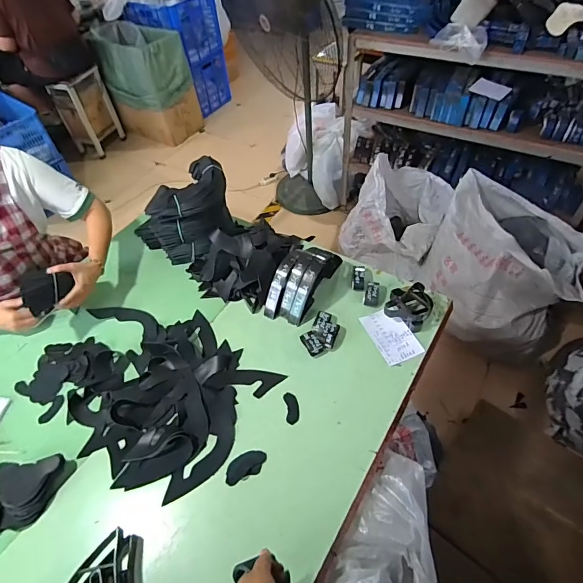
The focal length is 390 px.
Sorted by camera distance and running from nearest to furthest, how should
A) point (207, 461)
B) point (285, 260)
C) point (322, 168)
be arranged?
point (207, 461) < point (285, 260) < point (322, 168)

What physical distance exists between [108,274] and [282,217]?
1.432 metres

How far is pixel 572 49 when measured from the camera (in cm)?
123.5

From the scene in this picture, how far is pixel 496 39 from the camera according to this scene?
1296 millimetres

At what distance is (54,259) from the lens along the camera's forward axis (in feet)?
4.032

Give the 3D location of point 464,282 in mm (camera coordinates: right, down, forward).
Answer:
(702, -36, 1579)

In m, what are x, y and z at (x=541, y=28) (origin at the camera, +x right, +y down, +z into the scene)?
(0.794, -0.833, 1.234)

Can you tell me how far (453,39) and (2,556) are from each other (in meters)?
1.840

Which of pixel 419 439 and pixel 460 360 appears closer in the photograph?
pixel 419 439

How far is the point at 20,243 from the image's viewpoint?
3.430ft

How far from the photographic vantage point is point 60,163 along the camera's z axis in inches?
97.33

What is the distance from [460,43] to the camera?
1.313 metres

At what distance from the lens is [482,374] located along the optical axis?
167.5 centimetres

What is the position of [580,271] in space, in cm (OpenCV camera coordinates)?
(114.6, -8.1, 154.2)

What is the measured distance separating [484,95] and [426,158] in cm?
39.5

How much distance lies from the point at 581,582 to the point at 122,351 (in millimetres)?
1450

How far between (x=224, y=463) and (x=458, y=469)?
98.3 centimetres

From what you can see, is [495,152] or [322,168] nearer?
[495,152]

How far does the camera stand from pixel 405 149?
75.58 inches

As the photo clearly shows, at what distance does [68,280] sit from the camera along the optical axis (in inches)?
38.70

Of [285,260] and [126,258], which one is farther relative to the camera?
[126,258]

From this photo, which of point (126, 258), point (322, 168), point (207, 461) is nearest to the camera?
point (207, 461)

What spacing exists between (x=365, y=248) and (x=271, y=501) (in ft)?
4.378
